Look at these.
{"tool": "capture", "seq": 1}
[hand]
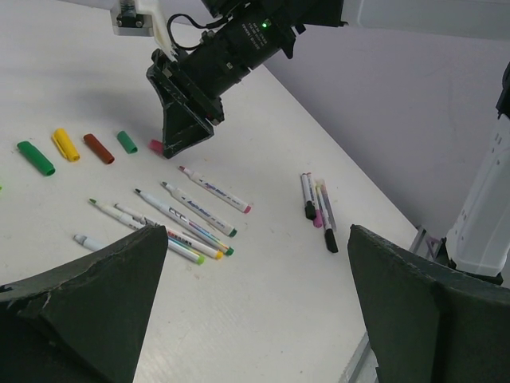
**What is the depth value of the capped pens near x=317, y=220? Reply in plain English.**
Maybe 51.2cm.

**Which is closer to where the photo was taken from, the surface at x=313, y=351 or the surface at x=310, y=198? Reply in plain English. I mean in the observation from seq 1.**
The surface at x=313, y=351, I think.

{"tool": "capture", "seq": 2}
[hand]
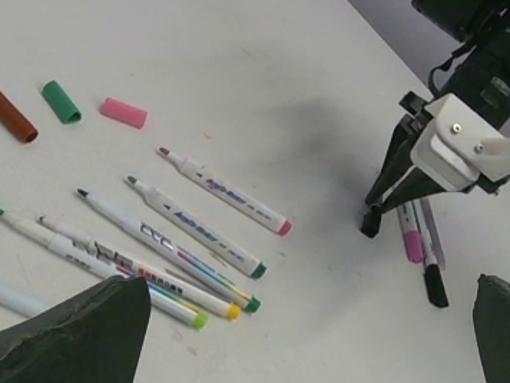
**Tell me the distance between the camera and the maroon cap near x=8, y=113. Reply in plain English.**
Roughly 36.6cm.

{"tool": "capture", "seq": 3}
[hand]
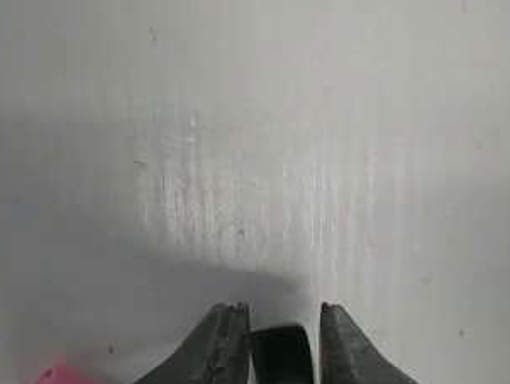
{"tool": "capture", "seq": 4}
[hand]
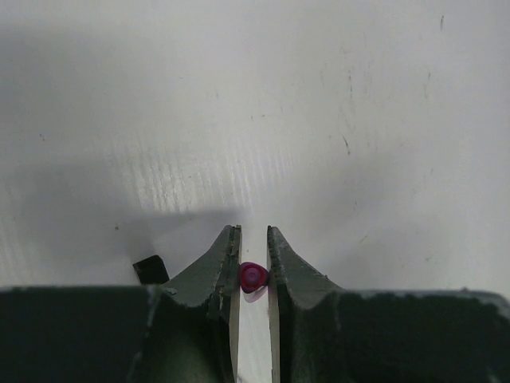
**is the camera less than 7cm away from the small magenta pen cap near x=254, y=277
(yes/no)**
no

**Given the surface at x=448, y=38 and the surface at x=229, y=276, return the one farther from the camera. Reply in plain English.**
That would be the surface at x=448, y=38.

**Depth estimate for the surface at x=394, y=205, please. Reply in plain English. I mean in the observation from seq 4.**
Around 24.0cm.

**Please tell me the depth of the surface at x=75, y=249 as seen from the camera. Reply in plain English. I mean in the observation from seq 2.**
I'd estimate 32.7cm.

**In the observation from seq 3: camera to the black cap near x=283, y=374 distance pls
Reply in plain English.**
Somewhere near 13.6cm.

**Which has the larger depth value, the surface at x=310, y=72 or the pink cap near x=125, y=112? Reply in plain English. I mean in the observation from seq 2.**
The farther one is the surface at x=310, y=72.

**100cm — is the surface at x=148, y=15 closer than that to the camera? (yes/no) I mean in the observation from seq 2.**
yes

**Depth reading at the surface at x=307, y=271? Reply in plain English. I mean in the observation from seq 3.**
That's 15.6cm.

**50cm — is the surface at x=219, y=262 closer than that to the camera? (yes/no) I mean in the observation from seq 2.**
yes

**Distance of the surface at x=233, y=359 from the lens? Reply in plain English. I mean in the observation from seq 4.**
It's about 9.0cm away.

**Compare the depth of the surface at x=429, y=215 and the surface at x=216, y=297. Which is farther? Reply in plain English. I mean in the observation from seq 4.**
My answer is the surface at x=429, y=215.

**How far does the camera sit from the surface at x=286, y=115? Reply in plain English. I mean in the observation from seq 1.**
It's roughly 71.1cm from the lens.

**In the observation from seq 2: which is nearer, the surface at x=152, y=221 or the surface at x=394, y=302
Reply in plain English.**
The surface at x=152, y=221 is closer.

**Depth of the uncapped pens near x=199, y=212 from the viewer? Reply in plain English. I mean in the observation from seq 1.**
Roughly 38.8cm from the viewpoint.

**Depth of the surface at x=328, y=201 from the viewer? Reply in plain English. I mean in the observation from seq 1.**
About 56.1cm.

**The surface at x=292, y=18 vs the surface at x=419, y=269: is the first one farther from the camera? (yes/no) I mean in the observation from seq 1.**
yes

